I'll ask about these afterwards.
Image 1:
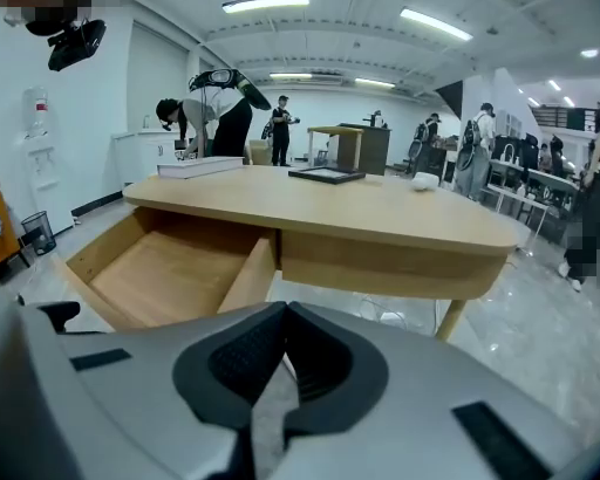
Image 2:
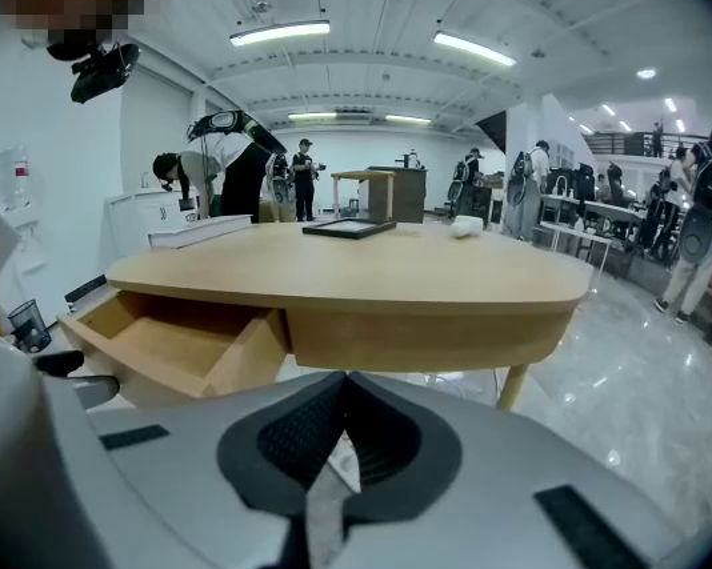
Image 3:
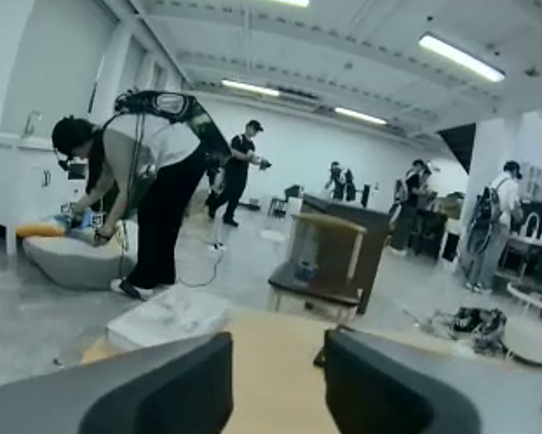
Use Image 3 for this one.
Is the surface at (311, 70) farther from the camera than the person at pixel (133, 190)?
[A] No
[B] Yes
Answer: [B]
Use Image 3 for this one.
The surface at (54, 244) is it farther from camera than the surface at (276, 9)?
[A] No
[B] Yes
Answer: [A]
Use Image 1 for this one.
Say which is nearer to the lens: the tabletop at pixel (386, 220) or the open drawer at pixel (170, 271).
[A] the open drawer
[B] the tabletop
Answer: [B]
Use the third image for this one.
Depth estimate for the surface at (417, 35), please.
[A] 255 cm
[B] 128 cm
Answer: [A]
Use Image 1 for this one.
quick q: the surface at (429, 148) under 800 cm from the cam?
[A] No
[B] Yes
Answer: [B]
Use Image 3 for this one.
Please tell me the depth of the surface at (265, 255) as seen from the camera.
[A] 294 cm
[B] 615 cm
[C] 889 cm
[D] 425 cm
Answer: [A]
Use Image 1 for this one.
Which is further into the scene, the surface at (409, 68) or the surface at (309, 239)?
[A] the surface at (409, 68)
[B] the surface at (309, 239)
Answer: [A]
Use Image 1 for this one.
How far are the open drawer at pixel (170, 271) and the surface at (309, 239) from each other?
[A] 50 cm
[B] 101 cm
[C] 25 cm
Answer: [C]
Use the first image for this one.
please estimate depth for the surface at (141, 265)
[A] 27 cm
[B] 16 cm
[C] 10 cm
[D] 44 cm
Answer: [A]
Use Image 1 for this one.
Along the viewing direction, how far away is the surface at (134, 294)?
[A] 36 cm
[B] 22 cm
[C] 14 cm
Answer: [B]
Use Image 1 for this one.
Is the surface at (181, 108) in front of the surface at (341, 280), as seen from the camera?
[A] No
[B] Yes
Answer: [A]
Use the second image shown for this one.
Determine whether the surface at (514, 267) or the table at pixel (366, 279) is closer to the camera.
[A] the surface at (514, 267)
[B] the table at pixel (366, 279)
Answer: [B]
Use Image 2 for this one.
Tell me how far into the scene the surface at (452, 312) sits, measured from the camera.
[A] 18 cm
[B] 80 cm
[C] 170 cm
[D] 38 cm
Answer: [A]
